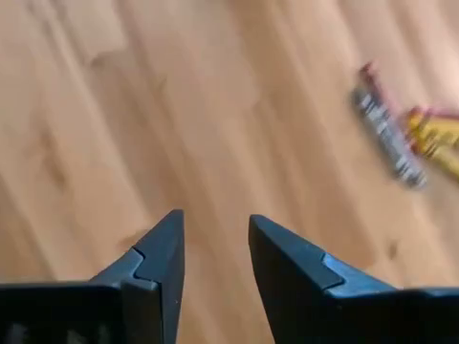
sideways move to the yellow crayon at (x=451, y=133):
Right by 21.4 centimeters
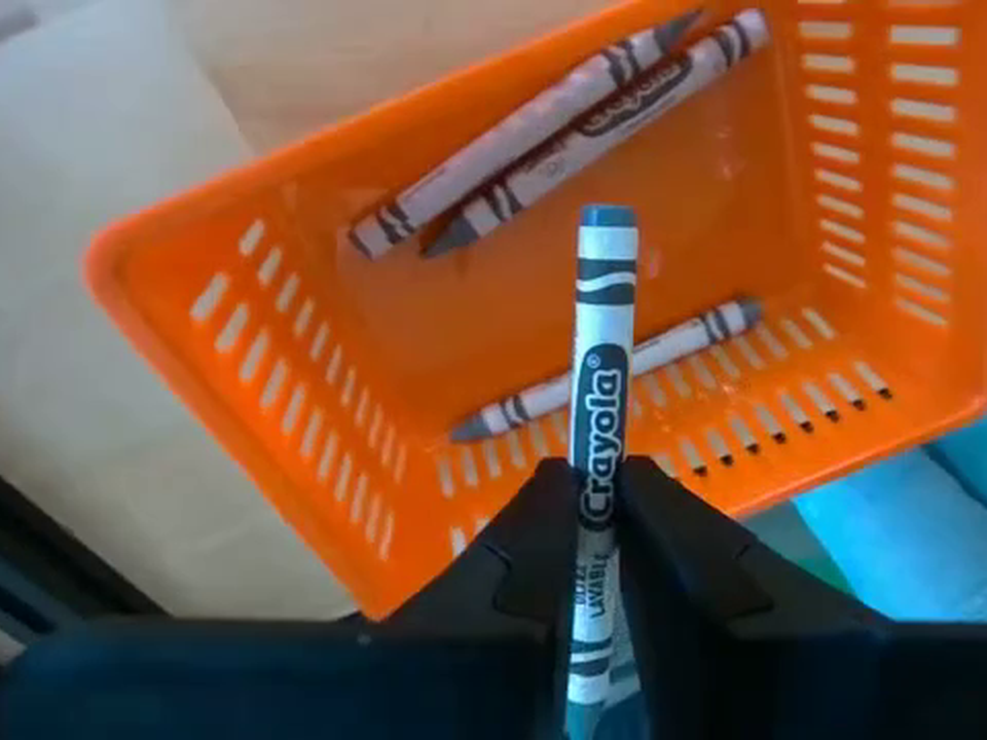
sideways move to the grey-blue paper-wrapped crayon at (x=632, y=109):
Right by 1.1 centimeters
